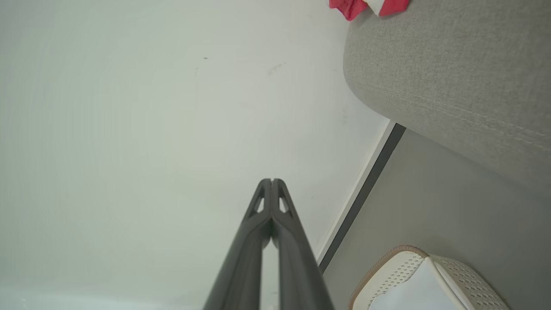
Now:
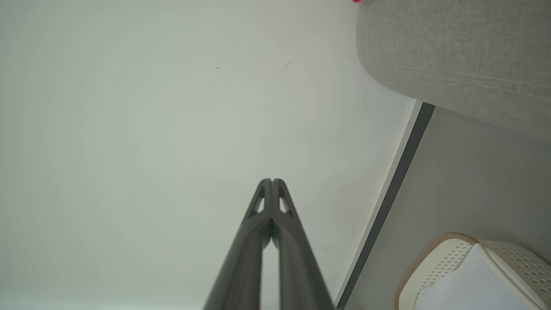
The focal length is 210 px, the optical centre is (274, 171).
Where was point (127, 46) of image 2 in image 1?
[112, 19]
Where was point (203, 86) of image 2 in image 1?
[188, 73]
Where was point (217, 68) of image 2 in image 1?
[204, 58]
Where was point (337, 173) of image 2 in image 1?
[310, 179]
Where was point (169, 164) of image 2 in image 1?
[140, 148]
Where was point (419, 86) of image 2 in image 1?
[394, 107]
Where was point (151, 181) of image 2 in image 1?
[118, 165]
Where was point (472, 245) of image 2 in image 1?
[423, 259]
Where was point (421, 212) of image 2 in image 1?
[382, 224]
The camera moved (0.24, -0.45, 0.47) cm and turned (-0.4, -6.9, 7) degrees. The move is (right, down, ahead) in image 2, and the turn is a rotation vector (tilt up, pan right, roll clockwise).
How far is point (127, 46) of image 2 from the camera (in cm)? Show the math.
Same point in image 1: (112, 19)
Lens distortion: too large to triangulate
Estimated depth ≈ 47.1 cm
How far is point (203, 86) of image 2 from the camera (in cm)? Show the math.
Same point in image 1: (188, 73)
Lens distortion: small
With the camera's turn undone = (188, 73) rotated by (0.4, 6.9, -7) degrees = (205, 85)
Parallax in x = 205 - 203 = 2 px, too small to triangulate
Estimated depth ≈ 51.9 cm
